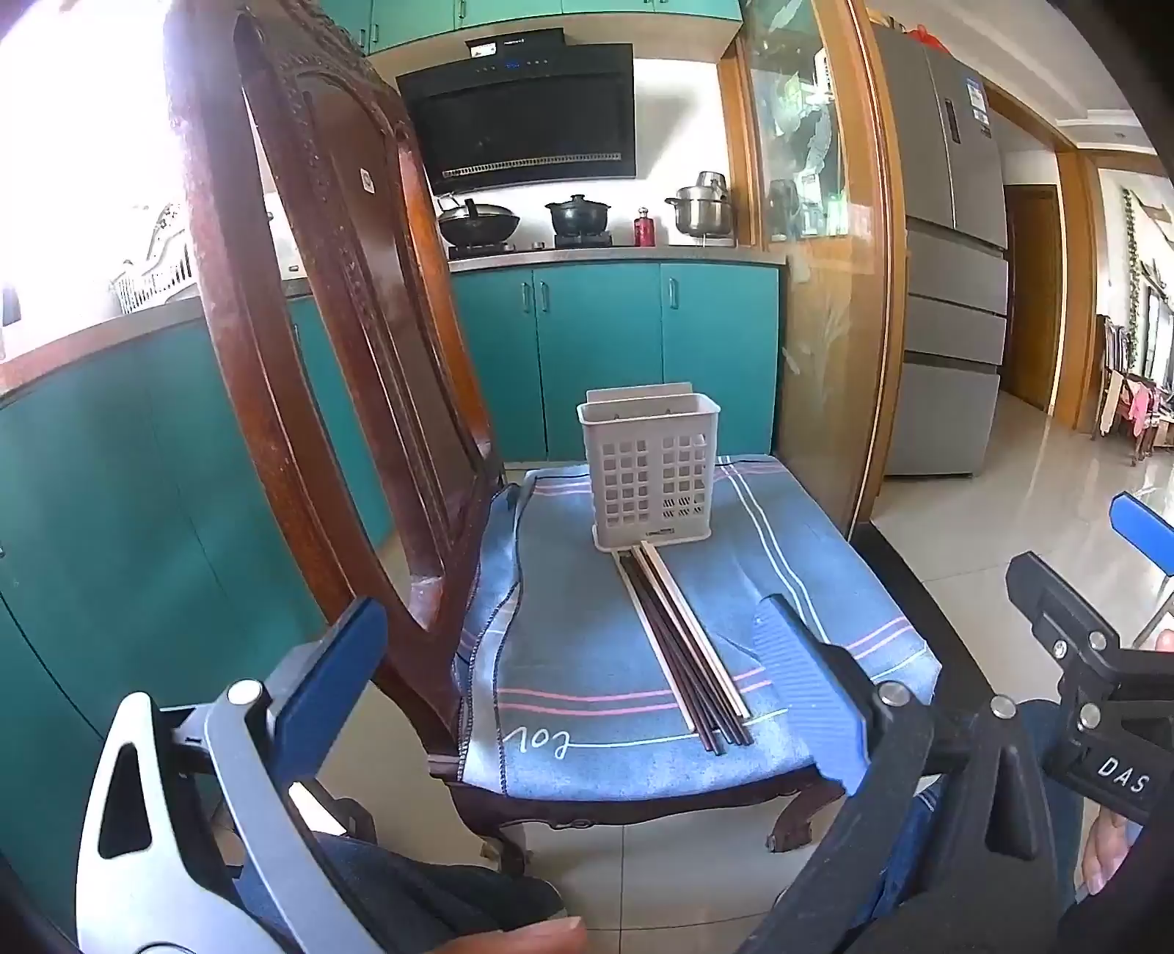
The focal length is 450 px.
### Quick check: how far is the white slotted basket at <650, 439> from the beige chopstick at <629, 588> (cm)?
15.0 centimetres.

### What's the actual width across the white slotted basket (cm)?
13.3 centimetres.

